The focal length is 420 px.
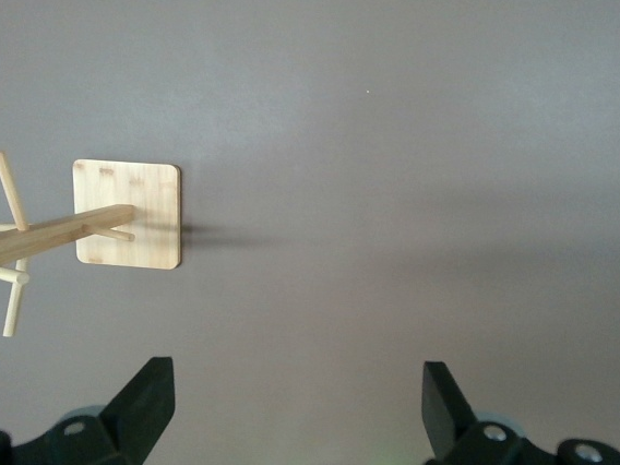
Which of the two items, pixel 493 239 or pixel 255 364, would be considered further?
pixel 255 364

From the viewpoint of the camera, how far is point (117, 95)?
2.049 ft

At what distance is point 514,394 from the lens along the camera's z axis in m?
0.66

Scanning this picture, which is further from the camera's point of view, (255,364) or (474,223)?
(255,364)

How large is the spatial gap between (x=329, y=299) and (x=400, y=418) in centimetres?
23.3

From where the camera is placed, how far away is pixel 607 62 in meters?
0.56

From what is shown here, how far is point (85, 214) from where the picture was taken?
547mm

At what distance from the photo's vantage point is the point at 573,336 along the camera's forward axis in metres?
0.64

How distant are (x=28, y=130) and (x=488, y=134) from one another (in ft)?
2.23

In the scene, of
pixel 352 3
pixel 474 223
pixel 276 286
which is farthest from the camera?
pixel 276 286

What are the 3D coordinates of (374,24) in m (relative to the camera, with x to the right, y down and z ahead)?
(0.091, -0.290, 0.580)

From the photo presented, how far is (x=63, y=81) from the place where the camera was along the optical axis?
0.63m

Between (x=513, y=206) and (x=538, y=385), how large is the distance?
292 millimetres

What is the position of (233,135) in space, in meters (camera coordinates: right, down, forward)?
(-0.113, -0.142, 0.623)

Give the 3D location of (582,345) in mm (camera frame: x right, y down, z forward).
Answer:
(424, 176, 641)

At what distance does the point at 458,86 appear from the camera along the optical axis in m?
0.59

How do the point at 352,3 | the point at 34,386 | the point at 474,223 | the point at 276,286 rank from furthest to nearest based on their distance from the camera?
the point at 34,386 → the point at 276,286 → the point at 474,223 → the point at 352,3

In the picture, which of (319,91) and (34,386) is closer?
(319,91)

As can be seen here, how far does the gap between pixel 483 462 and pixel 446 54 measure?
0.59m

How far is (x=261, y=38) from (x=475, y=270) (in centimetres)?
46.2

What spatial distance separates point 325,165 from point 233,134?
14.3 centimetres

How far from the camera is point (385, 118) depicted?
60.2 centimetres

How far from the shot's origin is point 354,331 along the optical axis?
665mm
